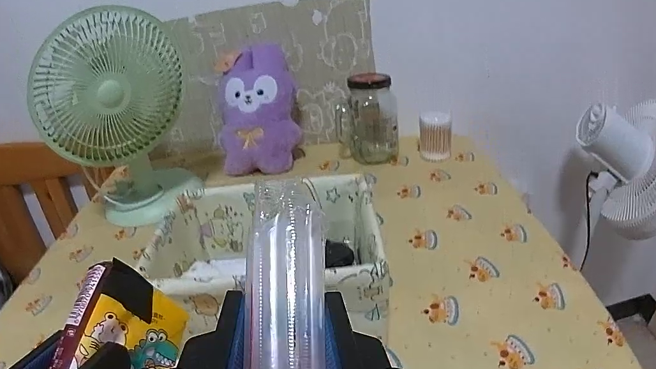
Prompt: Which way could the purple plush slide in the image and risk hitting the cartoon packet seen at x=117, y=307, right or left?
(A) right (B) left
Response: B

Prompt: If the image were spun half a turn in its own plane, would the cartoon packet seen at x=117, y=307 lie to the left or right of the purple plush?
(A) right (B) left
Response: A

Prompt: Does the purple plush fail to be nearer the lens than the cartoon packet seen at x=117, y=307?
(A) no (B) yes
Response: B

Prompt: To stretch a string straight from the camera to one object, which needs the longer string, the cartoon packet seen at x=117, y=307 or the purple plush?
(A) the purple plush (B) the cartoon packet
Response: A

